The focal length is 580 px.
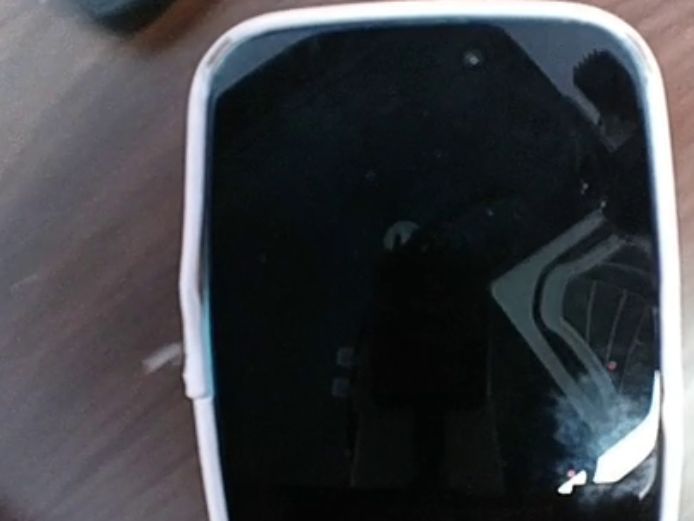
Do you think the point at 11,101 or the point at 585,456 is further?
the point at 11,101

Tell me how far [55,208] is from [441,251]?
8.6cm

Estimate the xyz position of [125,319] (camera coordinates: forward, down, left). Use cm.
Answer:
(11.3, 1.1, 4.6)

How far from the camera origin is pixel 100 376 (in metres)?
0.114

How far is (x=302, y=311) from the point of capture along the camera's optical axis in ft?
0.282

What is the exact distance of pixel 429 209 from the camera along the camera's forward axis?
3.34 inches

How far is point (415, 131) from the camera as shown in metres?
0.086

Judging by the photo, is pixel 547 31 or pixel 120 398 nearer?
pixel 547 31

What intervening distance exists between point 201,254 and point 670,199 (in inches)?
2.91

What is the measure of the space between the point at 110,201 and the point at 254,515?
7.0 centimetres

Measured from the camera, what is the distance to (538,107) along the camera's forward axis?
0.083m

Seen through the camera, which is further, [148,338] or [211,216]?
[148,338]

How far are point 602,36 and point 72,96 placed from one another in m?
0.108

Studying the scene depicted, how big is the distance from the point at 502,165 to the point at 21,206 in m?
0.105

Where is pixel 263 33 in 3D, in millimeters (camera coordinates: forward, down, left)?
(90, -37, 15)

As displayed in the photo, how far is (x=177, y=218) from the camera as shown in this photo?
0.111m

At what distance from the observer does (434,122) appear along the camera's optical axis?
0.086 metres

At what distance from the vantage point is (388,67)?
0.286 feet

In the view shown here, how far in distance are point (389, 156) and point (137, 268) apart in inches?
2.27

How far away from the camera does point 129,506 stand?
112 mm

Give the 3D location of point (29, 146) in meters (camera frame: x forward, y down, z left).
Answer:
(0.120, -0.027, 0.074)
